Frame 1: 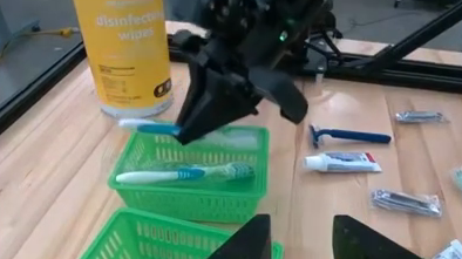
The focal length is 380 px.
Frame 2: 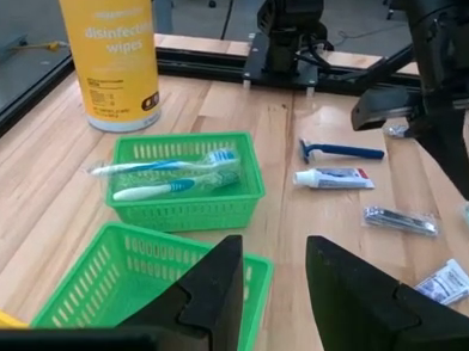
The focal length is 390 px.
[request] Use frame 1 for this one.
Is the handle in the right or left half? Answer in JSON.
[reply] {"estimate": "right"}
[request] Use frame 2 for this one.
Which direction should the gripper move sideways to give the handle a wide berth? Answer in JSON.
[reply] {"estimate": "left"}
